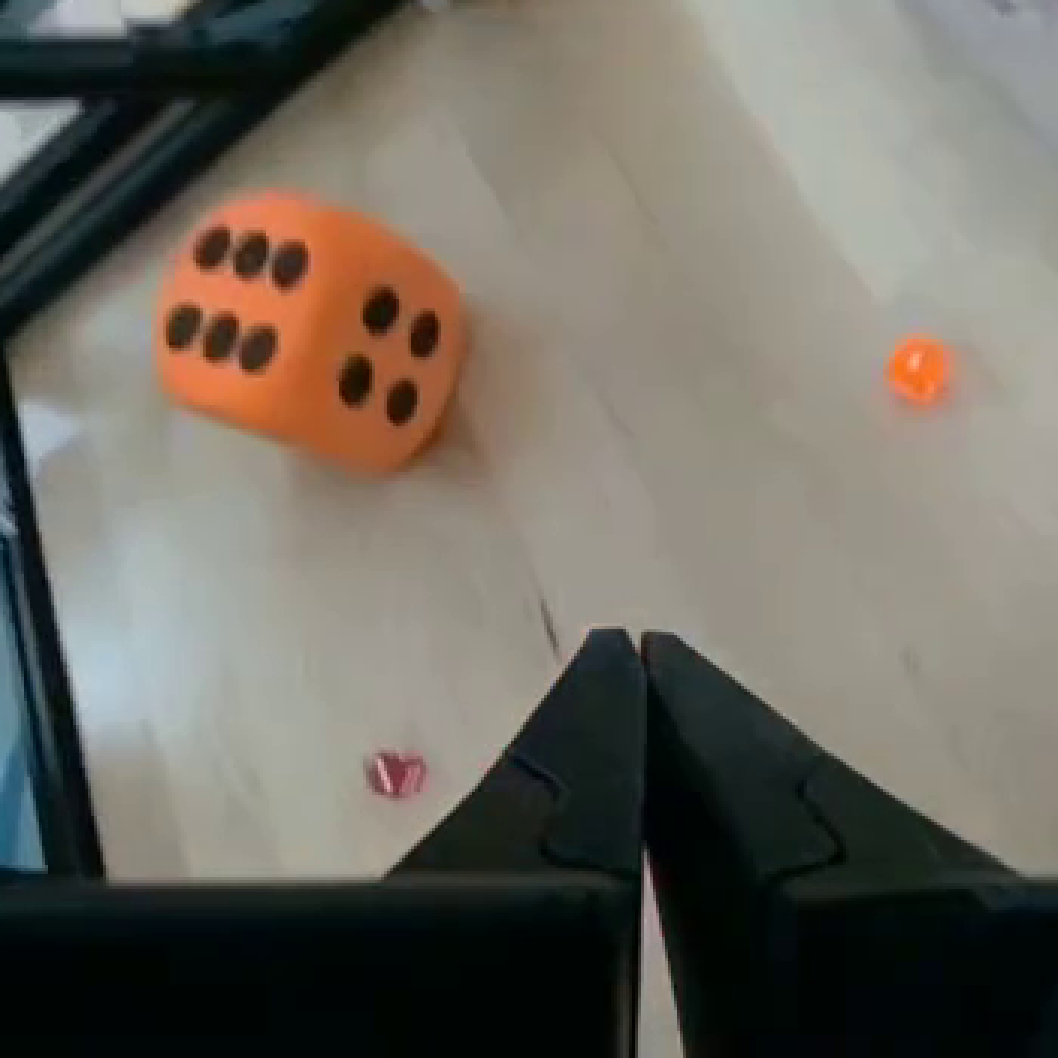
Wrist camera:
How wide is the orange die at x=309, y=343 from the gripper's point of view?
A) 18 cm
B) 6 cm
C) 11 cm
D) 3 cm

C

